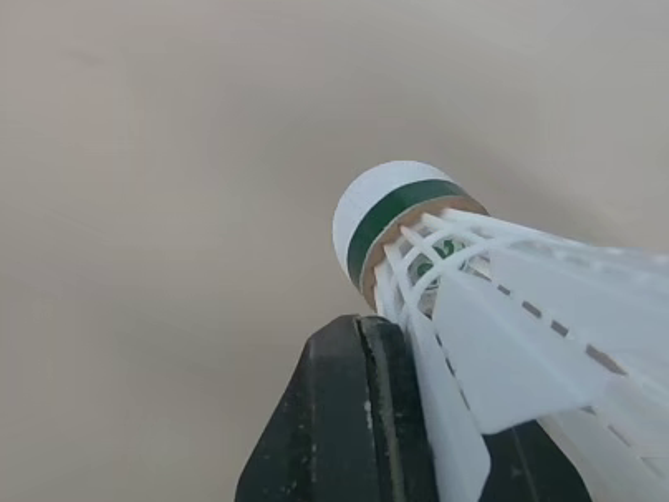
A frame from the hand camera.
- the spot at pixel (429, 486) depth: 6.0 cm
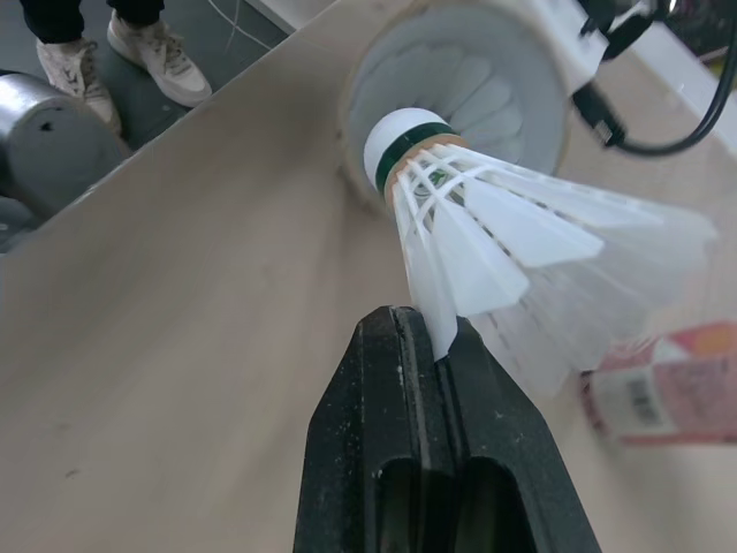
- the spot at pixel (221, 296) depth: 21.8 cm
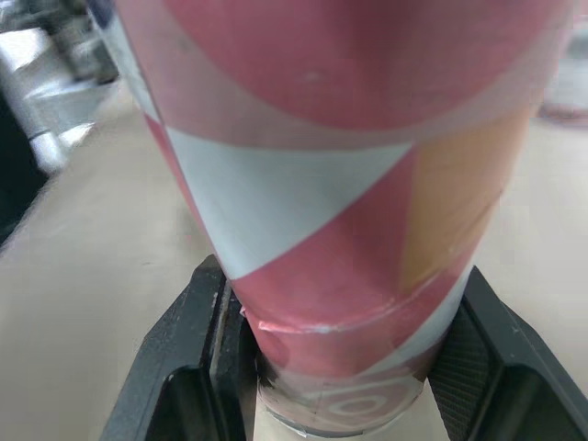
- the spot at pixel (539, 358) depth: 5.6 cm
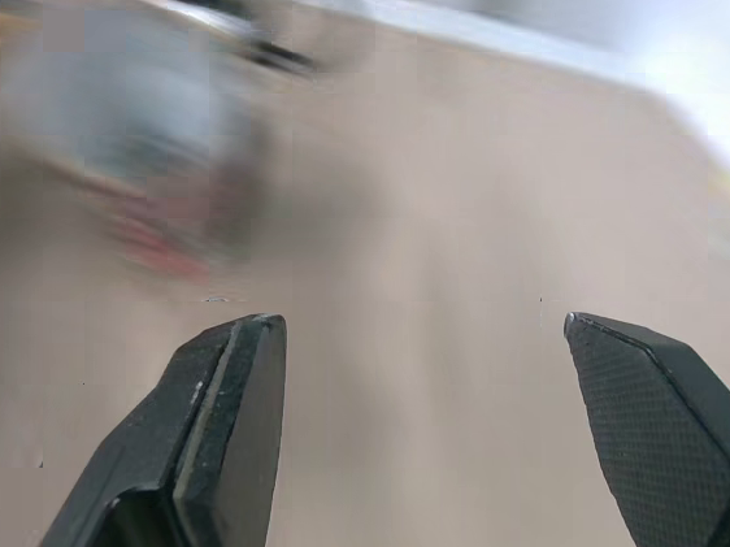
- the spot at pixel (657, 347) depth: 7.5 cm
